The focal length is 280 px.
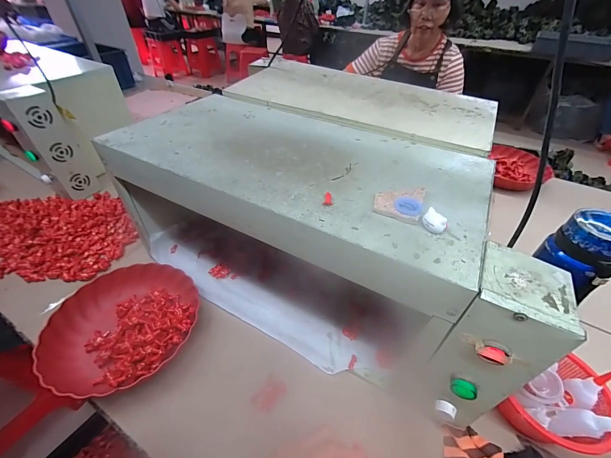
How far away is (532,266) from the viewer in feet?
0.94

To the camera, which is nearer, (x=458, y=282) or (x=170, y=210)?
(x=458, y=282)

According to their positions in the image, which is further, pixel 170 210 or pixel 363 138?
pixel 170 210

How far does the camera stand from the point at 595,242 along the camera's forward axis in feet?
1.18

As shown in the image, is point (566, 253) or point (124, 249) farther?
point (124, 249)

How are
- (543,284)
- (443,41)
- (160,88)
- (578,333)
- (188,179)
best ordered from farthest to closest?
(160,88) → (443,41) → (188,179) → (543,284) → (578,333)

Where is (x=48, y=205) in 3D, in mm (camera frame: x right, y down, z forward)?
(-657, -61, 723)

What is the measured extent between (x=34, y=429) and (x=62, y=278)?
2.449 ft

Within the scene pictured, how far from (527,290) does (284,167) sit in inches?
12.42

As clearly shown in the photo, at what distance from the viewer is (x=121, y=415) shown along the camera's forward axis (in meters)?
0.42

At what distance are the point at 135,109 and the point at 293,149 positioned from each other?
44.99 inches

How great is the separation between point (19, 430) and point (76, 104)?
1.02 metres

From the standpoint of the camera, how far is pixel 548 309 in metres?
0.25

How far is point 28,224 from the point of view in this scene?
2.200 ft

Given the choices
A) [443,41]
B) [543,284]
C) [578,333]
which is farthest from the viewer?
[443,41]

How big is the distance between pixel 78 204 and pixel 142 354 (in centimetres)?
51.8

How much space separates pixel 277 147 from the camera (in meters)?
0.45

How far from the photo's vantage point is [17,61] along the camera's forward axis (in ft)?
2.45

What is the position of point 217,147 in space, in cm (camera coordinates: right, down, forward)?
(-13.9, -12.9, 44.8)

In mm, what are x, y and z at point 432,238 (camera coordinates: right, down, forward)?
(138, 11, 308)

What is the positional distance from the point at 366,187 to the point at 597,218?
0.31 meters

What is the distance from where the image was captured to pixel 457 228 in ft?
1.05

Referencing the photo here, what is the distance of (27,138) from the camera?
65.5cm
